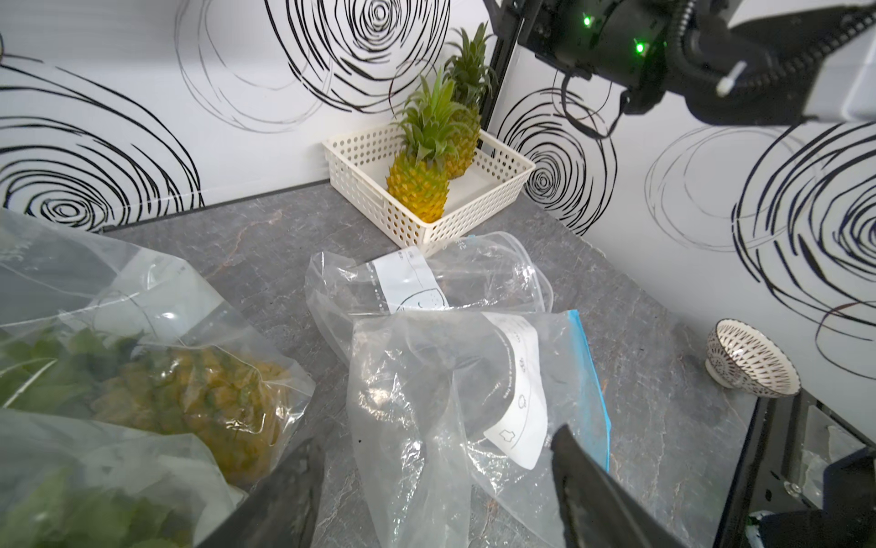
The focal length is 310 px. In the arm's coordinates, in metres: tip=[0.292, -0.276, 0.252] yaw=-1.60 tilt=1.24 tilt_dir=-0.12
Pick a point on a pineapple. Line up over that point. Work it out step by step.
Pineapple: at (199, 394)
Going straight down, the gripper lands at: (377, 526)
Gap right in the picture ≈ -0.138 m
Gap up in the picture ≈ 0.067 m
Picture right, in the arm's axes = (cos(yaw), sin(yaw)) = (cos(-1.60), sin(-1.60)) = (-0.029, -1.000)
Picture up, in the arm's axes = (-sin(yaw), cos(yaw)) = (1.000, -0.029)
Move = gap right · picture right + gap up · picture up = -0.138 · (-0.029, -1.000) + 0.067 · (1.000, -0.029) = (0.071, 0.136) m
Goal = tip + move = (0.292, -0.276) + (0.071, 0.136) = (0.363, -0.140) m
Distance to move = √(0.071² + 0.136²) = 0.153 m
Lined up already (within 0.02 m)? 0.153 ≥ 0.02, so no
